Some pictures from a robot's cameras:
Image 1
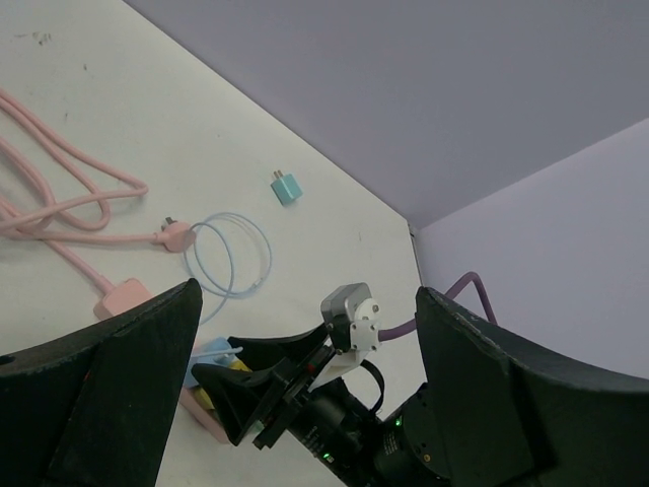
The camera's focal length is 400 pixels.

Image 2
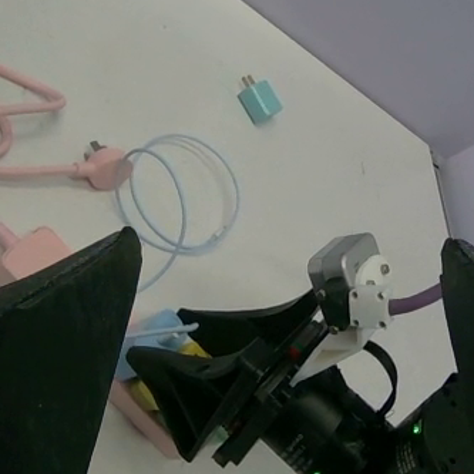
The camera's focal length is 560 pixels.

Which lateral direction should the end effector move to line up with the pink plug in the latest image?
Left.

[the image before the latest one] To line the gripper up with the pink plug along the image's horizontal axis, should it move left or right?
Left.

